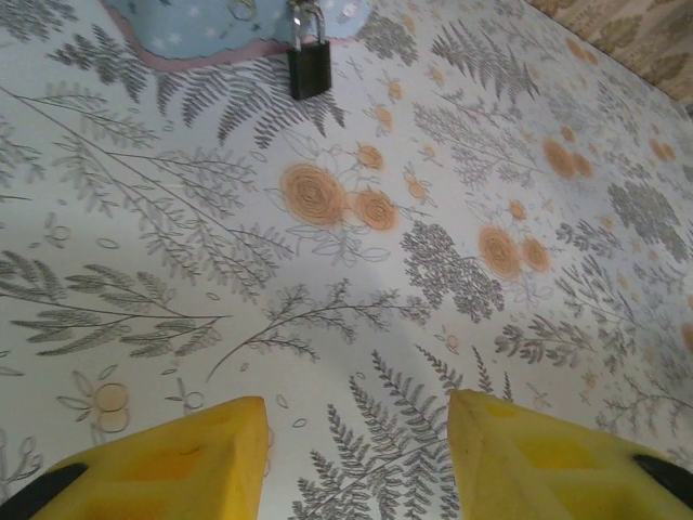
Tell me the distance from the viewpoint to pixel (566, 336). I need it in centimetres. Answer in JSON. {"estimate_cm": 30.5}
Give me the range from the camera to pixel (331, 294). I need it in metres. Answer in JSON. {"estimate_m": 0.218}
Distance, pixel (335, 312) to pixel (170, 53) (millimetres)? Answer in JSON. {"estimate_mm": 155}
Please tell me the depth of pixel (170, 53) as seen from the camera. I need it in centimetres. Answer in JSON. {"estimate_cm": 21.1}
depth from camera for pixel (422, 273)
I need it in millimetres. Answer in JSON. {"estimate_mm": 257}
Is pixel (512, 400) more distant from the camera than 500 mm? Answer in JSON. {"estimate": false}
